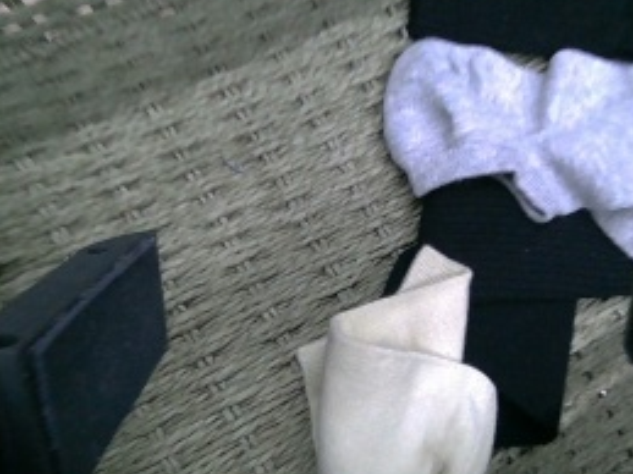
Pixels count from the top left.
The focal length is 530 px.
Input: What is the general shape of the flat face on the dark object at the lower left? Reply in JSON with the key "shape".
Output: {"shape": "four-sided"}
Input: Depth estimate for the black sock located at x=524, y=262, please. A rough figure will do.
Output: 19 centimeters
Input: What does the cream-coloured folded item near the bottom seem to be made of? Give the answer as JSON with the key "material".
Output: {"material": "knit fabric"}
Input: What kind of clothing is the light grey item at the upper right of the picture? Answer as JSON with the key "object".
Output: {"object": "sock"}
Input: Would the grey sock located at x=587, y=147 be farther from the viewpoint than the cream sock located at x=397, y=441?
Output: Yes
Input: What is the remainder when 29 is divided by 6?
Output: The remainder is 5
